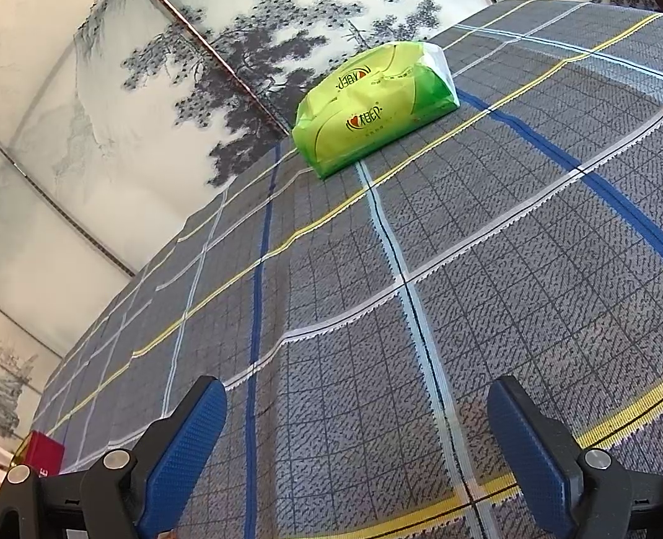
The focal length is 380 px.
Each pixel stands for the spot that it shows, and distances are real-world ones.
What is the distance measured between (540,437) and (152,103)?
29.16 inches

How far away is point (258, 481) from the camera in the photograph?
0.157 meters

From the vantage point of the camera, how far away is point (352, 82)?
0.293 metres

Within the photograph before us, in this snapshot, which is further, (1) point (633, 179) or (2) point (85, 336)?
(2) point (85, 336)

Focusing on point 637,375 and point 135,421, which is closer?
point 637,375

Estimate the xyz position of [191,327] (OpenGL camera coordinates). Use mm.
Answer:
(-125, -51, -321)

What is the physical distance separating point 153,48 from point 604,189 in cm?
69.6

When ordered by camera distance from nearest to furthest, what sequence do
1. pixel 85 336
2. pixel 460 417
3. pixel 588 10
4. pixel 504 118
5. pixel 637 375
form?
pixel 637 375 < pixel 460 417 < pixel 504 118 < pixel 588 10 < pixel 85 336

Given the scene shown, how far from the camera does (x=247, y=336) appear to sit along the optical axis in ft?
0.811

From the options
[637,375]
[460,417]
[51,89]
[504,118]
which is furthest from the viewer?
[51,89]

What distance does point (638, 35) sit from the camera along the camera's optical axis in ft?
0.587

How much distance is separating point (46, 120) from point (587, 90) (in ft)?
2.866

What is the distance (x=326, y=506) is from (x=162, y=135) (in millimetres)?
701

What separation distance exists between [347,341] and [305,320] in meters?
0.036

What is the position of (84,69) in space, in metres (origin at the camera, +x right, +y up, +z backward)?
(-0.474, 0.378, -0.537)

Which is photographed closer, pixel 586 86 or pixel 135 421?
pixel 586 86

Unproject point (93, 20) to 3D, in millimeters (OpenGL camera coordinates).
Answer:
(-442, 453, -482)

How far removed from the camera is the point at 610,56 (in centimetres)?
18.7

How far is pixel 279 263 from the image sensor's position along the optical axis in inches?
10.89

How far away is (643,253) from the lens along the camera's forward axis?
106 mm

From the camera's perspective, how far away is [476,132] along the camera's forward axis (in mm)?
229

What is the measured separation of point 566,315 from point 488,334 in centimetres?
3.1

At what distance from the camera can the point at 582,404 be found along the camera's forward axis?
9.4cm
